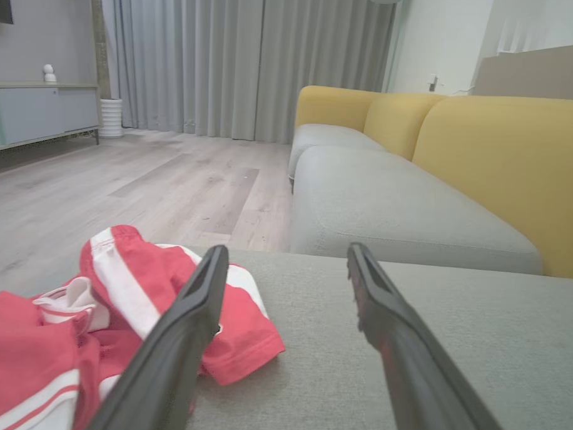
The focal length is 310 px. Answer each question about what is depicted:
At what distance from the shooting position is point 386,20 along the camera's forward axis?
3.358 meters

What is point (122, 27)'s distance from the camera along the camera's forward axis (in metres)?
3.409

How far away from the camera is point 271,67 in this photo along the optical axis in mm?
3533

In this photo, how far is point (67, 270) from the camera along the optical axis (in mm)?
393

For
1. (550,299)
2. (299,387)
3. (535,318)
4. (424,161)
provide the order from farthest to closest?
1. (424,161)
2. (550,299)
3. (535,318)
4. (299,387)

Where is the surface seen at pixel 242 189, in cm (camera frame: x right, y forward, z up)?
(-28.2, 195.8, 16.3)

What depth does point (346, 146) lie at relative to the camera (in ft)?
5.806

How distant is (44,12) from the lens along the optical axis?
7.828ft

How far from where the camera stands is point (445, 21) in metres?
2.134

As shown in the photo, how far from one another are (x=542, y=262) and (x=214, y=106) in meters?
3.602

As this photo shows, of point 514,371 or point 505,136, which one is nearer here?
point 514,371

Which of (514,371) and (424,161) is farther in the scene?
(424,161)

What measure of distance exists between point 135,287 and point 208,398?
10.7 centimetres

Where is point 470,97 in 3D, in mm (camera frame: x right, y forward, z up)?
(794, 1323, 507)

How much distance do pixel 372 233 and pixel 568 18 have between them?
1.627 m

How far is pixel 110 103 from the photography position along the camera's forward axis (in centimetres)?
294.4

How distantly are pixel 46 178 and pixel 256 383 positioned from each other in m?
2.100

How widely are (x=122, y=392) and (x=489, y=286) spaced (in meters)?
0.503

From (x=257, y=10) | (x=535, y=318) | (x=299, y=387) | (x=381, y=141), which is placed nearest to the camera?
(x=299, y=387)

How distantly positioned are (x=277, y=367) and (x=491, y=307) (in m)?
0.291

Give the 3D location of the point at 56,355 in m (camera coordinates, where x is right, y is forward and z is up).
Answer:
(-0.143, 0.180, -0.087)

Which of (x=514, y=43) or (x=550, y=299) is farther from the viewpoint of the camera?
(x=514, y=43)

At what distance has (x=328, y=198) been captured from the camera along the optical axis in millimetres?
842
